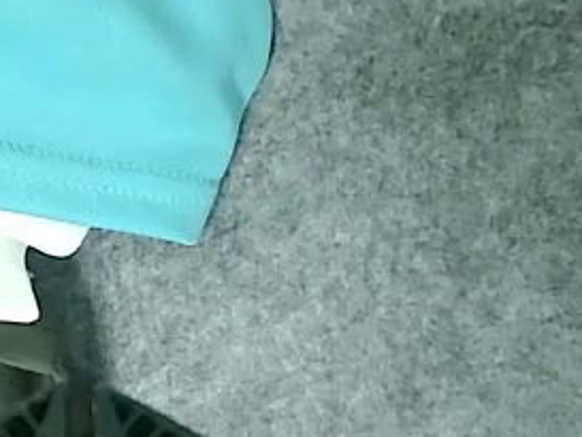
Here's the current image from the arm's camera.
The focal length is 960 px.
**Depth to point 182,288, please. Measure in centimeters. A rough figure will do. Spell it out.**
Twenty-six centimetres.

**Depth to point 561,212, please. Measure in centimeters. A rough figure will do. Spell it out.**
Twenty-six centimetres.

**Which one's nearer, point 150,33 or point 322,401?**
Point 150,33.

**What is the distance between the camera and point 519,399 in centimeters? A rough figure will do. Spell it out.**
Twenty-six centimetres.

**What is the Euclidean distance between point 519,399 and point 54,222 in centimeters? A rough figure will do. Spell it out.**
Thirteen centimetres.

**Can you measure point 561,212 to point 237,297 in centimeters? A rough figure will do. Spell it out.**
Eight centimetres.

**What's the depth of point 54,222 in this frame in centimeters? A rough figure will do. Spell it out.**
Twenty-three centimetres.

